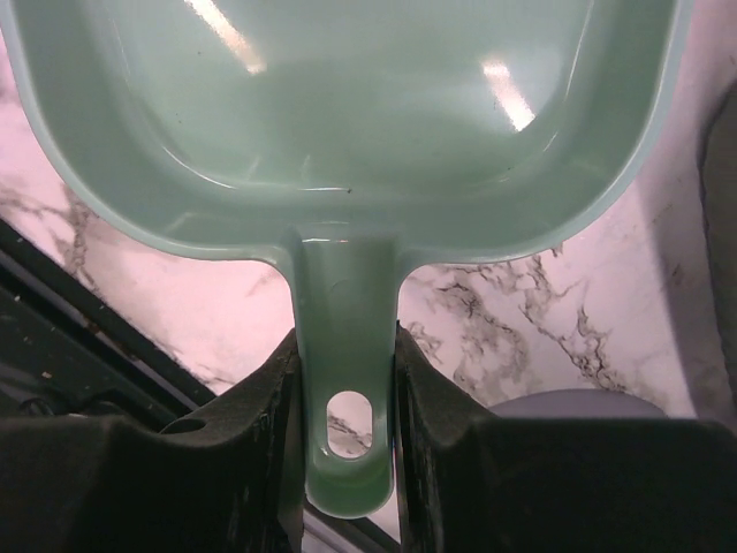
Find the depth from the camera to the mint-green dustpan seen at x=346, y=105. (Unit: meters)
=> 0.123m.
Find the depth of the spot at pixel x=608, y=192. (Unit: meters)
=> 0.099m.
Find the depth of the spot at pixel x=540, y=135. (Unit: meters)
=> 0.124m.
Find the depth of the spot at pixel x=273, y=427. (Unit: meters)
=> 0.078m.
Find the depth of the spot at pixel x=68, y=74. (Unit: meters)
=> 0.104m.
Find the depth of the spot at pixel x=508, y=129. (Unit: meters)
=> 0.124m.
